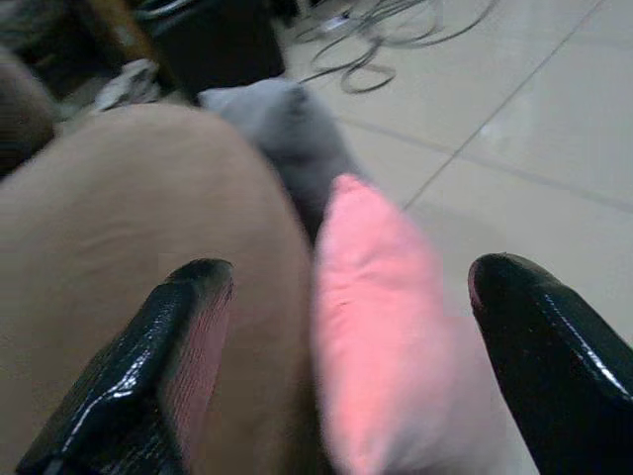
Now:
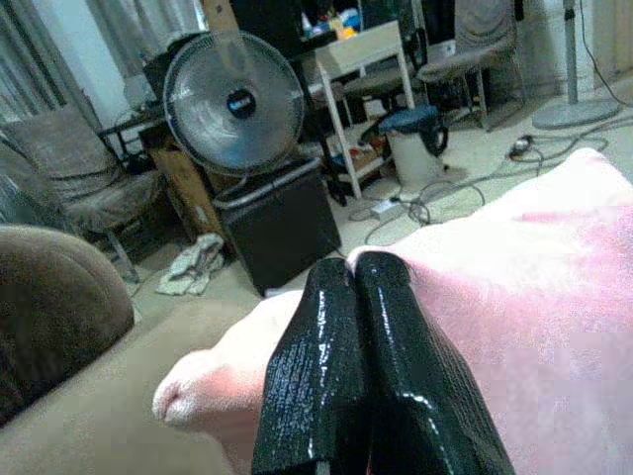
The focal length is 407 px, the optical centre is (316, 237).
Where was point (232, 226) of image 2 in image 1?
[162, 39]
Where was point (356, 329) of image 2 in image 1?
on the gripper
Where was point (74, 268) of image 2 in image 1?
out of view
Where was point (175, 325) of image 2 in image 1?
[105, 126]
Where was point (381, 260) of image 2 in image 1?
on the gripper
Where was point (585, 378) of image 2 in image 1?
out of view
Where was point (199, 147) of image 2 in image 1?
out of view
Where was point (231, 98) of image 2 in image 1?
out of view
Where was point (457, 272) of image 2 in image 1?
out of view
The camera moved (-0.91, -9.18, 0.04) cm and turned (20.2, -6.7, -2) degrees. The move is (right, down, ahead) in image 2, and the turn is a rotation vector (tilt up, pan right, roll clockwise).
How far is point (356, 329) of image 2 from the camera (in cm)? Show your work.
Same point in image 1: it moves with the camera, so can't triangulate
Depth ~ 6.8 cm
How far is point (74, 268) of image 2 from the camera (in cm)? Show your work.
Same point in image 1: out of view, so can't triangulate
Depth ~ 67.8 cm
